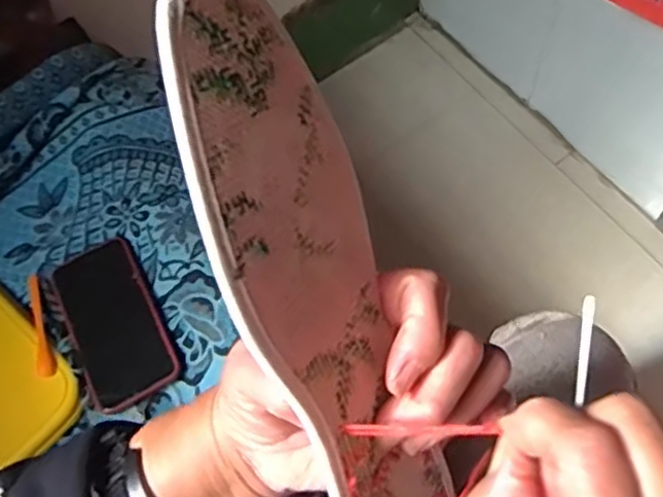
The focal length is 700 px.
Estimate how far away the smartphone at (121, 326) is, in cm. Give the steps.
Edges: (79, 254), (142, 401)
Real size parallel to the image plane ≈ 15.0 cm
Size in the image = √((142 - 79)² + (401 - 254)²) = 160 px
Depth = focal length × real size / size in the image = 700 × 15.0 / 160 = 65.6 cm
